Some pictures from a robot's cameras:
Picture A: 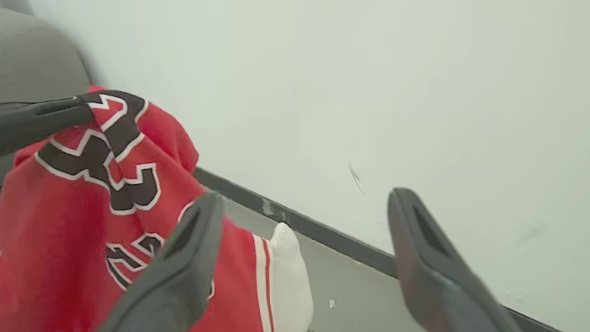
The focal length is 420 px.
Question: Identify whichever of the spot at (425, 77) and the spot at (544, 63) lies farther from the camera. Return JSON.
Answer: {"value": "spot at (425, 77)"}

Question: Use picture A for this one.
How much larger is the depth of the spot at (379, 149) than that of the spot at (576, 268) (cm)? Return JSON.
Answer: {"value_cm": 10.2}

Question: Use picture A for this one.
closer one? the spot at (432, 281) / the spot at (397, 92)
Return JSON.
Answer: {"value": "spot at (432, 281)"}

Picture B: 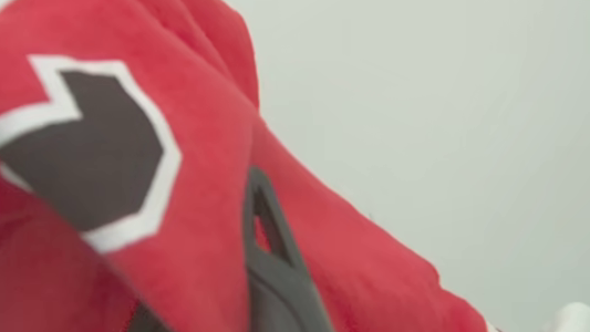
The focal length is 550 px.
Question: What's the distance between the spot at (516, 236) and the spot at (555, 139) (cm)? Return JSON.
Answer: {"value_cm": 10.3}

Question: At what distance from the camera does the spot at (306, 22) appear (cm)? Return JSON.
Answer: {"value_cm": 63.2}

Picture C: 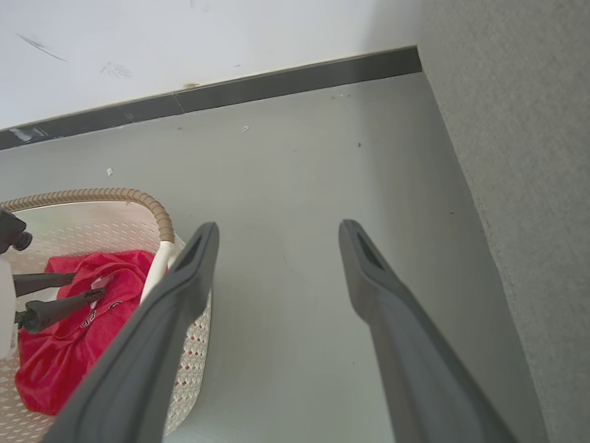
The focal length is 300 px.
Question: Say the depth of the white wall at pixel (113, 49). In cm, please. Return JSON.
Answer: {"value_cm": 40.8}

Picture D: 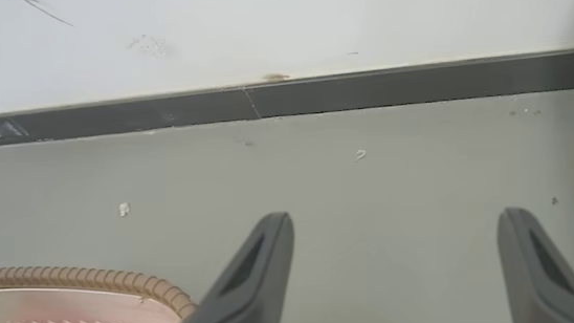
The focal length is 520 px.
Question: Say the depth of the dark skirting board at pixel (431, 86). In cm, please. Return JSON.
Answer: {"value_cm": 48.7}

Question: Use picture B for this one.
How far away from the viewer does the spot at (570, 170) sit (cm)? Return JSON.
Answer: {"value_cm": 50.6}

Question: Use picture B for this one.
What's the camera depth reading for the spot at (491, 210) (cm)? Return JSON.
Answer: {"value_cm": 56.6}

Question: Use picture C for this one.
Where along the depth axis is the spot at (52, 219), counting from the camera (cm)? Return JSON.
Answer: {"value_cm": 29.3}

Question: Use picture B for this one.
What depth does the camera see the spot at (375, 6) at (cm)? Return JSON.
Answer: {"value_cm": 57.3}

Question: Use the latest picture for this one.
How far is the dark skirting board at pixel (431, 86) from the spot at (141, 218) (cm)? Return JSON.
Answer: {"value_cm": 31.0}

